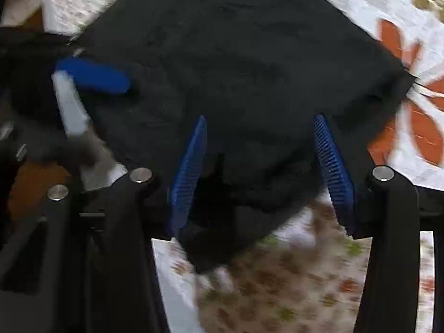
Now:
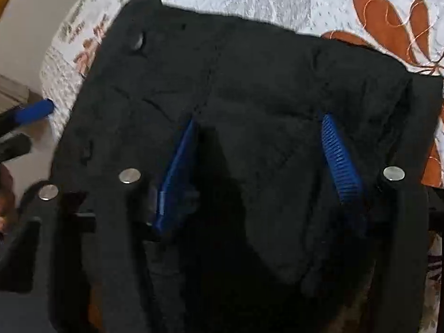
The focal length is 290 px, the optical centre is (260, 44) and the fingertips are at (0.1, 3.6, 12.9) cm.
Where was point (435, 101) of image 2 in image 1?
[403, 93]
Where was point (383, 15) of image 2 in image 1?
[393, 38]
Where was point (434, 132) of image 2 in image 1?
[396, 111]
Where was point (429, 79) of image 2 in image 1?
[409, 79]
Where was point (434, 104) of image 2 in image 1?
[402, 95]
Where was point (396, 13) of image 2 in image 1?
[400, 41]
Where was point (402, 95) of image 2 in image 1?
[388, 82]
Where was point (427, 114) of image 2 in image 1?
[397, 99]
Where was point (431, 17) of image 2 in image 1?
[421, 54]
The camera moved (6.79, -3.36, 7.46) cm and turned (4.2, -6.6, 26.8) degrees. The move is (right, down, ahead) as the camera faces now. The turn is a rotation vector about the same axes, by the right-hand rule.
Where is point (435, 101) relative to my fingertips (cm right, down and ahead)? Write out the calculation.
Match in image 1: (403, 93)
Lens distortion: too large to triangulate
Depth ≈ 11.8 cm
Right of the camera ≈ 8.3 cm
Down from the camera ≈ 2.7 cm
From the fingertips = (right, down, depth) - fingertips = (8.3, 2.7, 11.8) - (0.1, 3.6, 12.9) = (8.2, -0.9, -1.1) cm
Between the fingers? no
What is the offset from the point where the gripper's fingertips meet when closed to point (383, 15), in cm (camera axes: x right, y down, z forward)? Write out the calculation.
Match in image 1: (393, 38)
Lens distortion: too large to triangulate
Depth ≈ 17.6 cm
Right of the camera ≈ 8.1 cm
Down from the camera ≈ -1.9 cm
From the fingertips = (right, down, depth) - fingertips = (8.1, -1.9, 17.6) - (0.1, 3.6, 12.9) = (8.0, -5.5, 4.7) cm
Between the fingers? no
